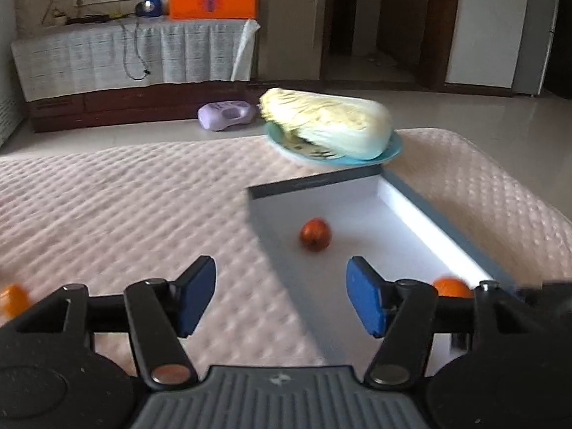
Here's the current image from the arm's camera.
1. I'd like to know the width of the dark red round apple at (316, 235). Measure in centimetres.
Approximately 3 cm.
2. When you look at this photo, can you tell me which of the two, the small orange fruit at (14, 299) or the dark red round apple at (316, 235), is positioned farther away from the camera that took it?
The dark red round apple.
